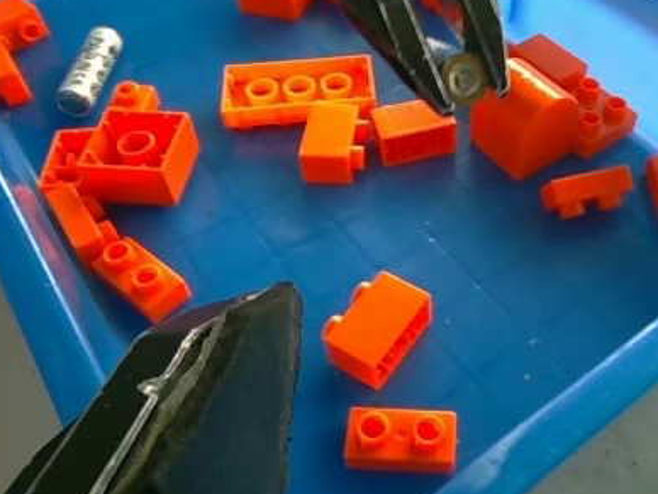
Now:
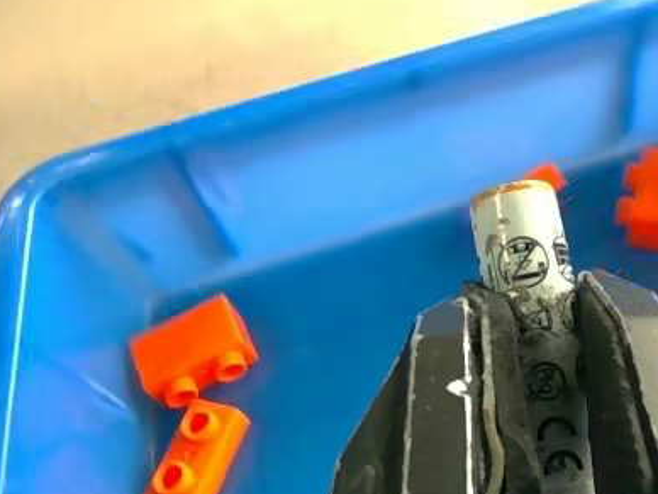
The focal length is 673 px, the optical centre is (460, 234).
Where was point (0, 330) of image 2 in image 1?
out of view
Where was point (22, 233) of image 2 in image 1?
out of view
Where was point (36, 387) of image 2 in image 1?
out of view
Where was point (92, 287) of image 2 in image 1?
out of view
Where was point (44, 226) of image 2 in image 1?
out of view
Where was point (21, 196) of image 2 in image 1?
out of view
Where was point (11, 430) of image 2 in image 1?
out of view
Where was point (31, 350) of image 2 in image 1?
out of view
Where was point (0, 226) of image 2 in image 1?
out of view
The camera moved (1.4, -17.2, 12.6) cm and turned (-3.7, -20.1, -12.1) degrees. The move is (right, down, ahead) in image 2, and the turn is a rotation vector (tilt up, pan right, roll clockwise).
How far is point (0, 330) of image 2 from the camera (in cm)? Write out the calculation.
In image 1: out of view, so can't triangulate
Depth by eye ≈ 15.6 cm
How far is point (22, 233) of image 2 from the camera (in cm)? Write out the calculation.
In image 1: out of view, so can't triangulate
Depth by eye ≈ 17.5 cm
